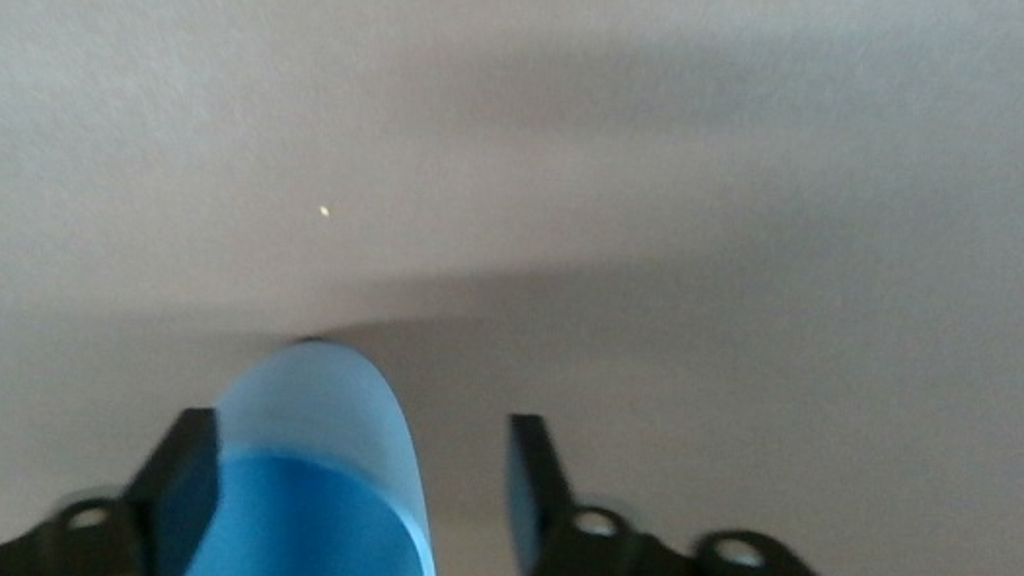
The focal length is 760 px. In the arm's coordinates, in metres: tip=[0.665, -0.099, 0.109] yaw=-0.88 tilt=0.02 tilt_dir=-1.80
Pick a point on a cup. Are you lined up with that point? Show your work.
Cup: at (357, 456)
Where the gripper would land: (378, 331)
Offset right in the image ≈ -0.003 m
Offset up in the image ≈ -0.007 m
Image right, in the arm's axes = (cos(yaw), sin(yaw)) = (cos(-0.88), sin(-0.88)) = (0.637, -0.771)
Image up, in the arm's axes = (-sin(yaw), cos(yaw)) = (0.771, 0.637)
Move = offset right · image right + offset up · image up = -0.003 · (0.637, -0.771) + (-0.007) · (0.771, 0.637) = (-0.007, -0.002) m
Goal = tip + move = (0.665, -0.099) + (-0.007, -0.002) = (0.658, -0.101) m
Length of the move = √((-0.007)² + (-0.002)²) = 0.007 m
Lined up (within 0.02 m)? 0.007 < 0.02, so yes
